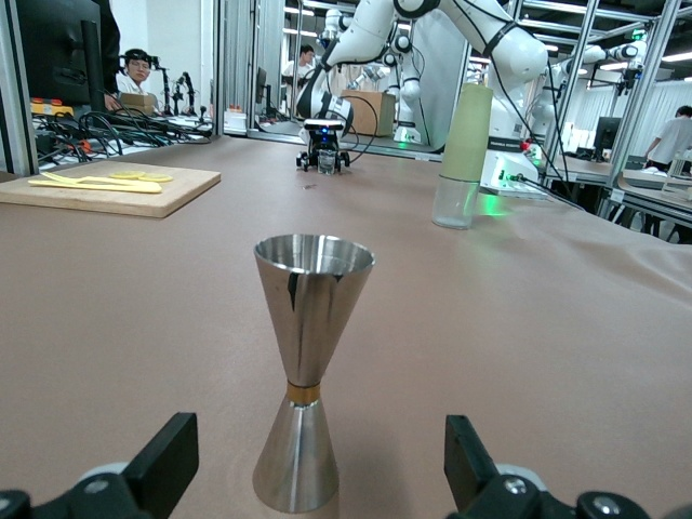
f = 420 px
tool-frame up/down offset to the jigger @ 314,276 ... up 2.3 in
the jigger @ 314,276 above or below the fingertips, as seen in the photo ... above
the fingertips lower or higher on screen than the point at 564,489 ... higher
